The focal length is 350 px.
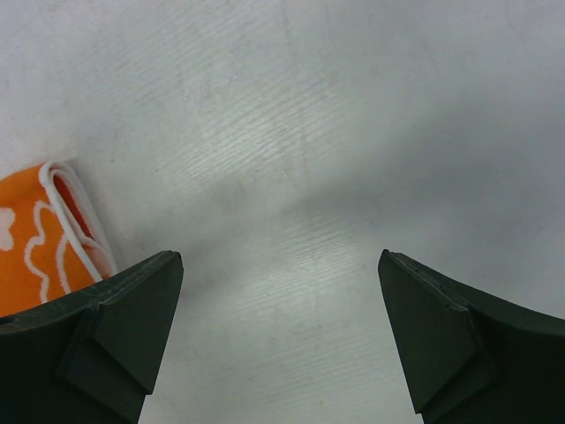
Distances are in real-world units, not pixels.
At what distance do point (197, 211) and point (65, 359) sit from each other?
0.582ft

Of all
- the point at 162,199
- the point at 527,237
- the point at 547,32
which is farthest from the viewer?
the point at 162,199

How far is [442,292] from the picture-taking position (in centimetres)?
9.4

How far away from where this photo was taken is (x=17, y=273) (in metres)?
0.28

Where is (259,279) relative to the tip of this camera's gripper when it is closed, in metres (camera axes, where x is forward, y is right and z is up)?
(0.096, -0.012, -0.030)

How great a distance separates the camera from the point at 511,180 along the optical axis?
0.636 feet

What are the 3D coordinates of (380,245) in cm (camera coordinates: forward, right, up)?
(22.0, 6.3, -2.2)

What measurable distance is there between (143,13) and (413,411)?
1.063 ft

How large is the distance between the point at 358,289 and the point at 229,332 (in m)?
0.10

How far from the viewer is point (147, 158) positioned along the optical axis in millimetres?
245

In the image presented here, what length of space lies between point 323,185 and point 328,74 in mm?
66

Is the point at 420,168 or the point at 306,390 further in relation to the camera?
the point at 306,390

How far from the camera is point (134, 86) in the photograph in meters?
0.24

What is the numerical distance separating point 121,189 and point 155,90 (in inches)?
3.04

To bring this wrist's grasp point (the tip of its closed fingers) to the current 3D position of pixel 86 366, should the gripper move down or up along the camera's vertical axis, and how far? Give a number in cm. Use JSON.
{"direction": "down", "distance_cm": 1.7}

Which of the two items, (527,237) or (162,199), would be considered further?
(162,199)

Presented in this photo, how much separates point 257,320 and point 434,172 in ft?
0.51

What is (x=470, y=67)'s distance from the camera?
0.19m

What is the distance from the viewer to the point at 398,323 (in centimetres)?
12.7

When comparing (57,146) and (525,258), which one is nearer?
(525,258)

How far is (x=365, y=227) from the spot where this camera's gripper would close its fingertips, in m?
0.09

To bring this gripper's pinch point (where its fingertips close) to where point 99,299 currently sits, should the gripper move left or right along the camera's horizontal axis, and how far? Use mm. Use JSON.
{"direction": "left", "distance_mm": 44}

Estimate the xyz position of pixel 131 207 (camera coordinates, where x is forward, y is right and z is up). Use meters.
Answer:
(0.258, -0.111, 0.003)

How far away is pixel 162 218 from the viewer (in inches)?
9.97

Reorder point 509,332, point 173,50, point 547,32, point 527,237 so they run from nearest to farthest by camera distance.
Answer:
point 509,332, point 547,32, point 527,237, point 173,50

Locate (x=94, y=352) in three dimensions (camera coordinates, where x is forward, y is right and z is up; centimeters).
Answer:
(8.2, -4.4, -3.4)

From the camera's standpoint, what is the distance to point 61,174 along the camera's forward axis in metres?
0.25
